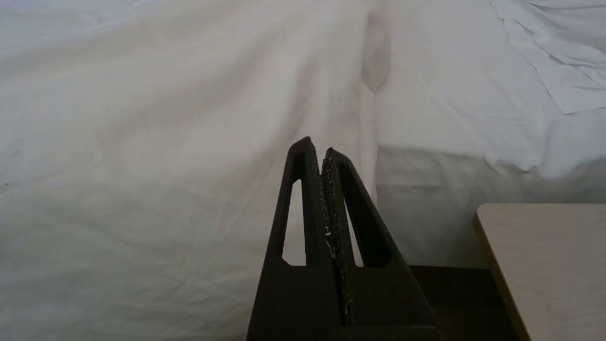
further back: pixel (254, 160) or pixel (589, 7) - Pixel (589, 7)
shallower of pixel (454, 327) and pixel (439, 149) - Pixel (439, 149)
farther object (pixel (486, 48) | pixel (499, 243)) - Pixel (486, 48)
pixel (533, 238) camera range - 0.386 m
